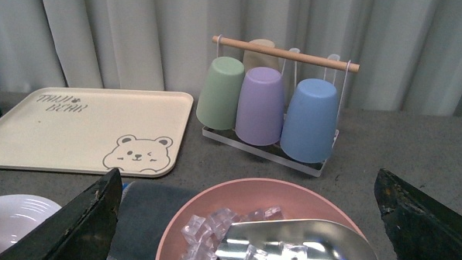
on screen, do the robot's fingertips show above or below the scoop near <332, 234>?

above

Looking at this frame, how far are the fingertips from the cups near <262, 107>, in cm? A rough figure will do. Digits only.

36

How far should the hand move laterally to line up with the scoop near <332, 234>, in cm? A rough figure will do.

right 10

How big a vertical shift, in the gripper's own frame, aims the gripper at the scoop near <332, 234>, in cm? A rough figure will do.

down 18

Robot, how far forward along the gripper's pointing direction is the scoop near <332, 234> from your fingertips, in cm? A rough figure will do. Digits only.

11

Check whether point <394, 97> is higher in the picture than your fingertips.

yes

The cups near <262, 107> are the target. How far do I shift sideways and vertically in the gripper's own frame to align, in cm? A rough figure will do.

right 6; down 16

